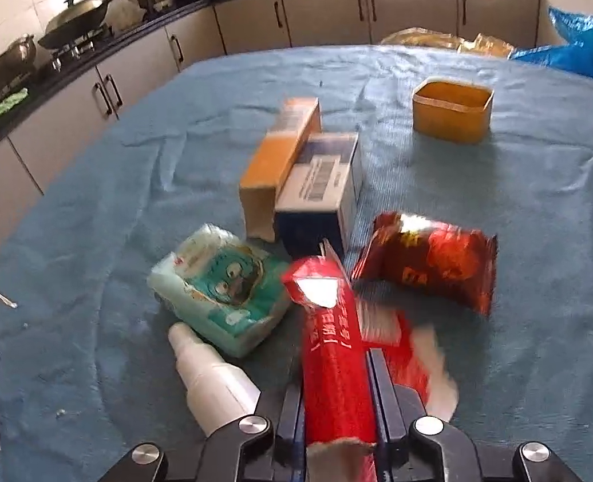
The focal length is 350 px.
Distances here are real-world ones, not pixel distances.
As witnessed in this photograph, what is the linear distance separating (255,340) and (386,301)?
0.225 ft

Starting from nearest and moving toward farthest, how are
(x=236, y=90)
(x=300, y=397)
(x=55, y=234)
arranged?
(x=300, y=397) → (x=55, y=234) → (x=236, y=90)

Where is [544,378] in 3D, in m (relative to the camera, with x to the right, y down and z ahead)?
(0.115, 0.063, 0.124)

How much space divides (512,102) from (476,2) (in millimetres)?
1176

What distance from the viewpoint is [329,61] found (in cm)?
43.5

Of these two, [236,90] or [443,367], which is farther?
[236,90]

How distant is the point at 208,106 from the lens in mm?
397

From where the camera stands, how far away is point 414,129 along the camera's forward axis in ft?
0.920

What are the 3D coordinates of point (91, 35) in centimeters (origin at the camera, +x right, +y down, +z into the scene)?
(-84.4, -83.4, 105.9)

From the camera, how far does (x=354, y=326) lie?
10.9 centimetres

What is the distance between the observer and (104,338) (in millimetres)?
190

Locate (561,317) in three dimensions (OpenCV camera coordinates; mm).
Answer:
(138, 38, 141)

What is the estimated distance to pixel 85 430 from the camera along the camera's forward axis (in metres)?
0.149

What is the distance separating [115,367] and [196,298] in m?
0.070

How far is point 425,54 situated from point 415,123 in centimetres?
22.3

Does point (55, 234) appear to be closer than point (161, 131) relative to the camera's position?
Yes

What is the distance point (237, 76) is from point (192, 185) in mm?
255

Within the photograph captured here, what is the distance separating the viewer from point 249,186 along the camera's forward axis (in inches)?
7.29

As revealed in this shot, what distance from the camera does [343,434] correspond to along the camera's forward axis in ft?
0.245

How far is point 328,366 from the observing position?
93 millimetres

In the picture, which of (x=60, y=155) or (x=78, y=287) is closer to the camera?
(x=78, y=287)

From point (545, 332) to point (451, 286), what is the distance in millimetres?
60

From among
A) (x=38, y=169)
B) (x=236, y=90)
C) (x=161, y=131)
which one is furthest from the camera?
(x=38, y=169)
